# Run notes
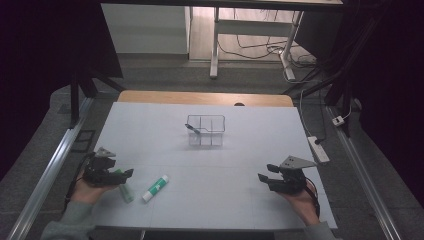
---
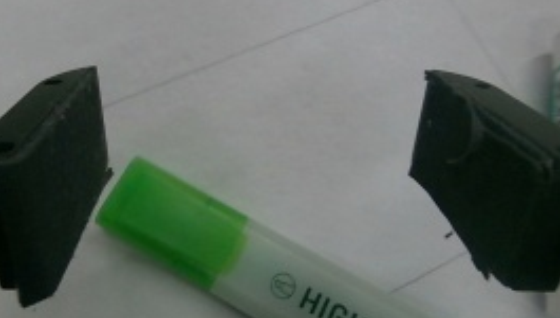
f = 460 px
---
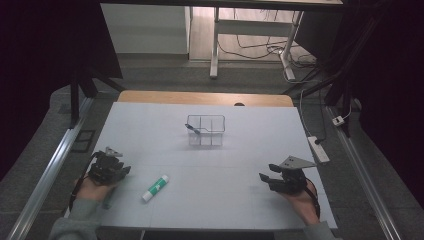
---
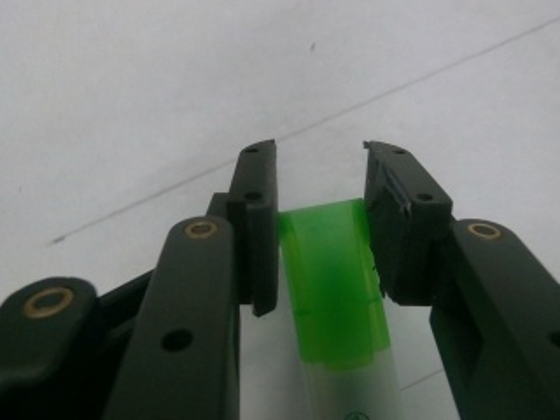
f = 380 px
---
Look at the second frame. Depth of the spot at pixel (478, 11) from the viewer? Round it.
0.18 m
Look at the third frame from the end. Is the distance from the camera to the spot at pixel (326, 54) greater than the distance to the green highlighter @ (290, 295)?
Yep
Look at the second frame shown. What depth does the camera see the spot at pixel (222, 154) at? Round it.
0.15 m
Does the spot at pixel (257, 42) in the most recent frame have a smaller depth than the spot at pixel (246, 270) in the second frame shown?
Nope
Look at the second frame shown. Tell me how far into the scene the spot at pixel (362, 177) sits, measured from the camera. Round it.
0.16 m
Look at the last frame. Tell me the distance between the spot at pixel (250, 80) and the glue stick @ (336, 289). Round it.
0.09 m
